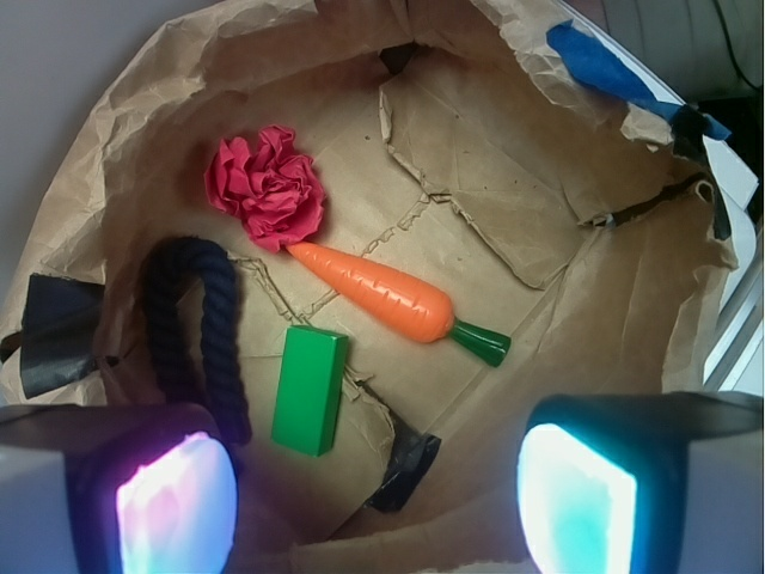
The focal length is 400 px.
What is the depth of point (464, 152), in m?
0.233
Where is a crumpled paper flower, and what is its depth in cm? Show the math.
Position in the image: (268, 188)
Edges: (238, 136), (292, 243)
Span in the image = √((292 − 238)² + (243 − 136)²) = 120 px
Real span ≈ 5.7 cm
Distance from the camera = focal length × real span / span in the image = 400 × 5.7 / 120 = 19.0 cm
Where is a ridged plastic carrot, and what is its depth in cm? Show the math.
Position in the image: (377, 292)
Edges: (290, 246), (504, 353)
Span in the image = √((504 − 290)² + (353 − 246)²) = 239 px
Real span ≈ 12.4 cm
Distance from the camera = focal length × real span / span in the image = 400 × 12.4 / 239 = 20.8 cm
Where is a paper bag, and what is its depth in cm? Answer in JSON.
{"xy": [477, 156], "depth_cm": 23.3}
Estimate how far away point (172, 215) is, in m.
0.207
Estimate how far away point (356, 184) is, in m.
0.230
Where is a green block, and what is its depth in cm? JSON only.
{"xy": [308, 390], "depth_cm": 19.6}
